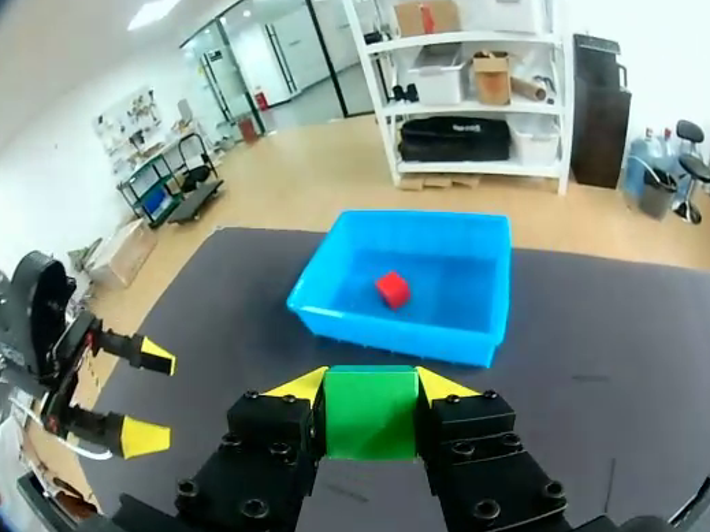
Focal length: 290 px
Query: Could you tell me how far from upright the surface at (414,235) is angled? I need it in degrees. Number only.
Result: 4
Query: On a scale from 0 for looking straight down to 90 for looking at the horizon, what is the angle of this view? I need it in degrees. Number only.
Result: 47
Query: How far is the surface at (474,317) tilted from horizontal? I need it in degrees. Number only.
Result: 2
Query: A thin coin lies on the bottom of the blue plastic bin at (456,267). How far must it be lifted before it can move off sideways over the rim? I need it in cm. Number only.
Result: 6.8
